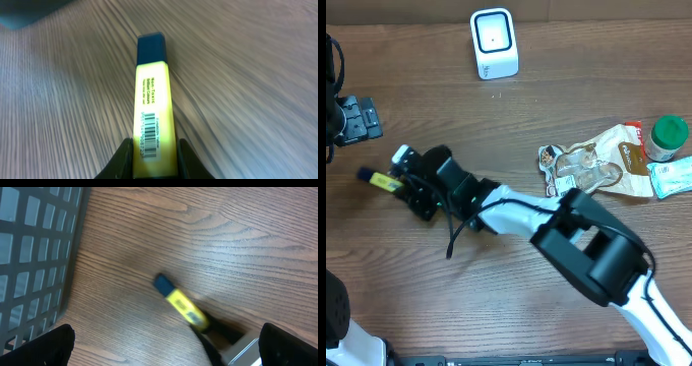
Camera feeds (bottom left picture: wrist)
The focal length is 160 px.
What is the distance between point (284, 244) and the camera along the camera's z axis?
242 millimetres

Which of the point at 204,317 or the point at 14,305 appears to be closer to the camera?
the point at 14,305

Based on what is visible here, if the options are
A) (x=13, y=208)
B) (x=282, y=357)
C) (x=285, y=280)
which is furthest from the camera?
(x=285, y=280)

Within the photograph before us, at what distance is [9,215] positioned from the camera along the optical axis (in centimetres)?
13.0

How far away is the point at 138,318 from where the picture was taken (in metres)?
0.28

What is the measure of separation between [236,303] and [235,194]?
0.553 ft

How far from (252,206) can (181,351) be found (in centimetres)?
26.0

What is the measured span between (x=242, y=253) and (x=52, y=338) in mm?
258

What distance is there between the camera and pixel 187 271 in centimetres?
26.1

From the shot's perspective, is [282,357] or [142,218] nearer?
[282,357]

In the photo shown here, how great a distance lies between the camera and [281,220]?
238 mm

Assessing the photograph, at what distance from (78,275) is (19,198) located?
16.0cm

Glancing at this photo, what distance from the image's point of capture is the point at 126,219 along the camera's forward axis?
0.26 metres

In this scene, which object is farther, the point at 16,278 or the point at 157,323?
the point at 157,323

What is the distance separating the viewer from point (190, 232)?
9.94 inches

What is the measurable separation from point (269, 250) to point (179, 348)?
0.22 m

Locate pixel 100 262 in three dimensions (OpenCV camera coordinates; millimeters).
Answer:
(-100, -24, 272)

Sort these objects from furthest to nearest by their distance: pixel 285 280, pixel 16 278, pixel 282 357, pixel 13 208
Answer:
1. pixel 285 280
2. pixel 16 278
3. pixel 13 208
4. pixel 282 357

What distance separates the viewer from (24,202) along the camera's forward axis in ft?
0.46

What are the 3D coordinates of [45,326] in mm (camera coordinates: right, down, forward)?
(-159, 69, 221)

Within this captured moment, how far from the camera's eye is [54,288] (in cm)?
21.8

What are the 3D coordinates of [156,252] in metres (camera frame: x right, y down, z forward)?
(-0.005, -0.040, 0.261)

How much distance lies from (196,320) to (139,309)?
0.10 m
